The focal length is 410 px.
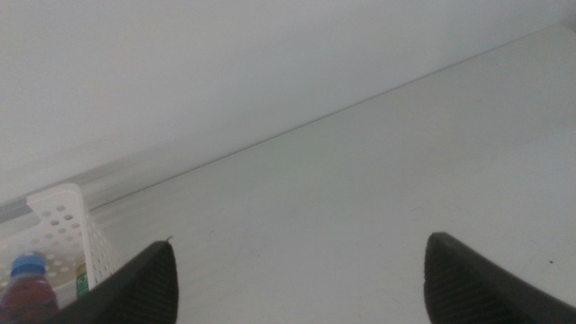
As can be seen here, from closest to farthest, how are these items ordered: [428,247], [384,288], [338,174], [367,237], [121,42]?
[428,247] < [121,42] < [384,288] < [367,237] < [338,174]

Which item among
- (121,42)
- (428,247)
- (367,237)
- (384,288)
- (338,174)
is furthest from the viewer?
(338,174)

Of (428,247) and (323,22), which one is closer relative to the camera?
(428,247)

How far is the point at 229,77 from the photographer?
0.522m

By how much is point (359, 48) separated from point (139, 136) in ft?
1.065

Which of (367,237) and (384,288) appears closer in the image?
(384,288)

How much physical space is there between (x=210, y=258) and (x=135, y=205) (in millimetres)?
150

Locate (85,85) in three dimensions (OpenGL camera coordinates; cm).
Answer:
(-22.8, 8.6, -45.1)

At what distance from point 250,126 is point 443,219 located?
29.4cm

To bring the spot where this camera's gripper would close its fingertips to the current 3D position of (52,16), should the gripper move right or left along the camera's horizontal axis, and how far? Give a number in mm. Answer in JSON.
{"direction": "left", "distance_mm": 232}

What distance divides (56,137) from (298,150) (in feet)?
1.042

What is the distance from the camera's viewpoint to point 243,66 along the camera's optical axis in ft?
1.699

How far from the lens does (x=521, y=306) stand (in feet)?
0.252

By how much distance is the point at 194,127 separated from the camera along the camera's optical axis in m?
0.558

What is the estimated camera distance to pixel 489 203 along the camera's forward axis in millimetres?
526

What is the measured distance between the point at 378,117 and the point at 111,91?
38.5cm

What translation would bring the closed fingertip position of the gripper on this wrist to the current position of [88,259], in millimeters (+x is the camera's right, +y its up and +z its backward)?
(-193, -60, -262)

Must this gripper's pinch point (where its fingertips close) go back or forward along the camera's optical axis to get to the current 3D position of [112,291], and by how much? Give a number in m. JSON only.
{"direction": "back", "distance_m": 0.033}

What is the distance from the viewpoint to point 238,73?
52.3 cm

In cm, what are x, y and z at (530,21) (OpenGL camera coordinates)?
(40.5, 24.4, -69.6)

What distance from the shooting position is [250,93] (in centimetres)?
55.5

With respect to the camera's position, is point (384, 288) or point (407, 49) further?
point (407, 49)

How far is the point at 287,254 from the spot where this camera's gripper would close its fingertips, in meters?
0.402

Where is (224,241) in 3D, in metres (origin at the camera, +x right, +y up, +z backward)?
(-0.089, -0.101, -0.533)

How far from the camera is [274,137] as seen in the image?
63.9 cm

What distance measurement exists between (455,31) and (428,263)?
0.609m

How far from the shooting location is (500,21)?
0.663m
